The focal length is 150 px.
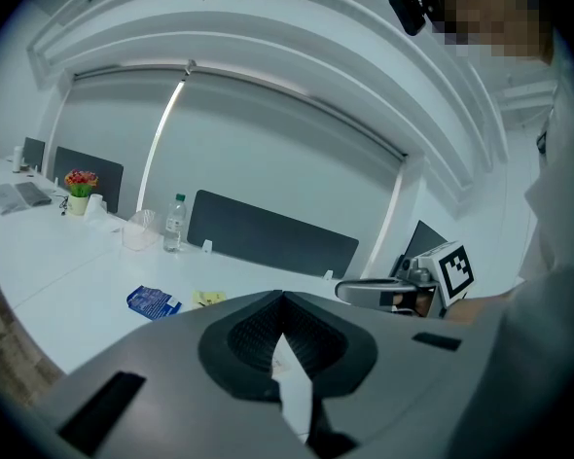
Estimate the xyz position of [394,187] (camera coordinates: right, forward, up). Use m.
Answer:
(0.890, 1.036, 0.337)

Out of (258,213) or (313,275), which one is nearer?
(258,213)

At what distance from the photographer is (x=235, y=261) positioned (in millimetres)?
613

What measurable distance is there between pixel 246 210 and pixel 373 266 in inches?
42.86

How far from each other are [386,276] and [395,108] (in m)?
1.17

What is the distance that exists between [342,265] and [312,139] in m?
0.78

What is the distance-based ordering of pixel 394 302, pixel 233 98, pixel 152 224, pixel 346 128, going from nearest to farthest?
1. pixel 394 302
2. pixel 152 224
3. pixel 233 98
4. pixel 346 128

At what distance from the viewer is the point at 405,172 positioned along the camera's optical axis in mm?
976

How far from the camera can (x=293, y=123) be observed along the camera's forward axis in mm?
781

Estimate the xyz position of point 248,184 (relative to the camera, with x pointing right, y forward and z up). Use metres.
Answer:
(-0.226, 0.823, 0.266)

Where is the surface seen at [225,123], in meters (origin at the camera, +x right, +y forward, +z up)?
(-0.365, 0.706, 0.630)

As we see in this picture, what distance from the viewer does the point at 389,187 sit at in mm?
1023

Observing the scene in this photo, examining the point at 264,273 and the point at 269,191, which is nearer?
the point at 264,273

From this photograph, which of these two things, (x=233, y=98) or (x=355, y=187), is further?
(x=355, y=187)

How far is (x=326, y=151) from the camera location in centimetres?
86.1

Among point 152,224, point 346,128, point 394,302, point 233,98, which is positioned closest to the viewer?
point 394,302

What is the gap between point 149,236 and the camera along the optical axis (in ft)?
1.39

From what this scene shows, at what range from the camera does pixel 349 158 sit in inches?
35.59

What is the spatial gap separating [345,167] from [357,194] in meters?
0.21

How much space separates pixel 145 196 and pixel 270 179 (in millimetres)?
832

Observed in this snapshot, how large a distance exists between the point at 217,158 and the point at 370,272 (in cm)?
138.6

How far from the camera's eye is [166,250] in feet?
1.48

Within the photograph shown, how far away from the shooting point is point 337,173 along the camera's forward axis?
0.91 meters
